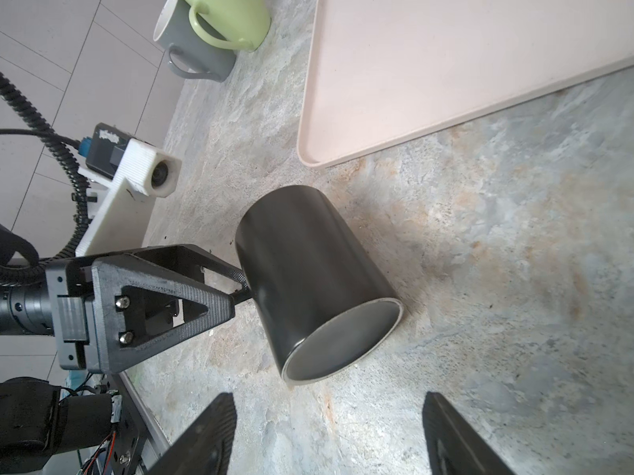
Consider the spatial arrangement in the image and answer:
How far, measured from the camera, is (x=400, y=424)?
0.161 m

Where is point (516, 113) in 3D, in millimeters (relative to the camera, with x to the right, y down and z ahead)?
(129, -74, 170)

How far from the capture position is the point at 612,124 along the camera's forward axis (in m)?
0.138

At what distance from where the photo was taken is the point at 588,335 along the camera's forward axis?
0.393 ft

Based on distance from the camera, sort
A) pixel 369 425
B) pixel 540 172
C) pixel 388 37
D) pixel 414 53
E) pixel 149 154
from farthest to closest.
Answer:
pixel 388 37 → pixel 414 53 → pixel 149 154 → pixel 369 425 → pixel 540 172

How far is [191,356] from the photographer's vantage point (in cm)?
33.7

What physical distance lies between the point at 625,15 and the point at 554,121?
59 millimetres

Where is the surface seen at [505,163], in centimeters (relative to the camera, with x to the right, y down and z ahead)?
(12.0, -4.3, 16.5)

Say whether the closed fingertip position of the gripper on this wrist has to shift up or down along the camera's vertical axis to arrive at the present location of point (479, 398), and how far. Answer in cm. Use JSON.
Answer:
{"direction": "down", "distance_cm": 2.7}

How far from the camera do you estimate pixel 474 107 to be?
0.186 m

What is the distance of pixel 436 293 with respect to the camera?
0.556ft

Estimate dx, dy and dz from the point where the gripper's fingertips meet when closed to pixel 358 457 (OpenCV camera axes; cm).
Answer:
(2.4, 8.3, 7.9)

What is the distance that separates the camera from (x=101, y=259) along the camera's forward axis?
0.572ft

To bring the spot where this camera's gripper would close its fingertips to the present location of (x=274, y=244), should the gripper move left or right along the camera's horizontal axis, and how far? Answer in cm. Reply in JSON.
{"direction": "left", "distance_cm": 3.0}

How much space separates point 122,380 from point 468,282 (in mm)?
534

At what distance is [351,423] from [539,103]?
0.231 m

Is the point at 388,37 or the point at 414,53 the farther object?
the point at 388,37

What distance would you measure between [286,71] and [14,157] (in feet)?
1.838

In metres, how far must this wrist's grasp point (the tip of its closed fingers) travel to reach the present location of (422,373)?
0.096

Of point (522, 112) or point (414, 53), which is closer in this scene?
point (522, 112)

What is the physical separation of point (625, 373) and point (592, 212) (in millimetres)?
72

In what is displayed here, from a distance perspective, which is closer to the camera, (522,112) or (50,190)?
(522,112)

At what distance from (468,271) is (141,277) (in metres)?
0.208

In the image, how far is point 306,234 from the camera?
15.8 centimetres

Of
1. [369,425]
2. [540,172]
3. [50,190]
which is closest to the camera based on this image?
[540,172]

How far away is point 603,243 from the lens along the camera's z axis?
12.6 centimetres

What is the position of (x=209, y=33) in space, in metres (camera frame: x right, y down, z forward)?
(-0.156, -0.277, 0.413)
